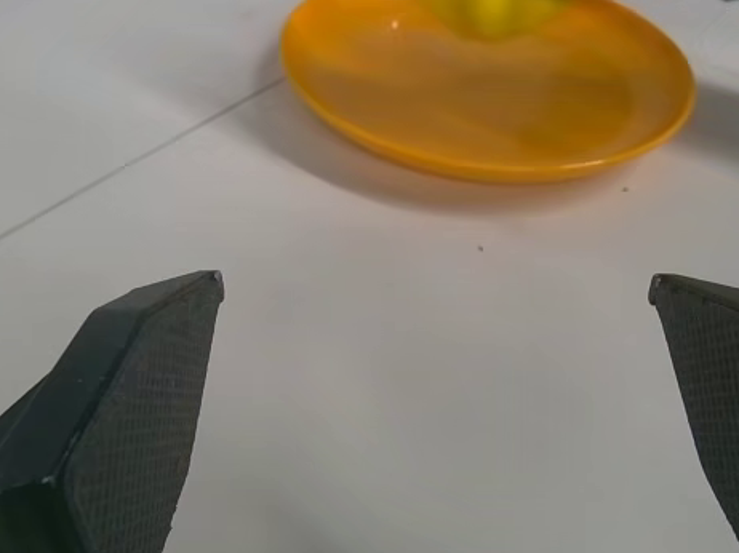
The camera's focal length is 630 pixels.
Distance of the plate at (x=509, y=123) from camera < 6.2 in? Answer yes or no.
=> No.
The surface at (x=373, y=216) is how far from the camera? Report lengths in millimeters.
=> The depth is 240 mm.
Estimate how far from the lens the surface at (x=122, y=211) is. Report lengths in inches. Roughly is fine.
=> Looks like 9 in.
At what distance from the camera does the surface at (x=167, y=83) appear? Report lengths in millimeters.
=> Roughly 298 mm.
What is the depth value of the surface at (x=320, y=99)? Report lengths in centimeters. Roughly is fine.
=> I'd say 28 cm.
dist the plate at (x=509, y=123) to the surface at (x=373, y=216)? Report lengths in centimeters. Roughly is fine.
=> ~9 cm
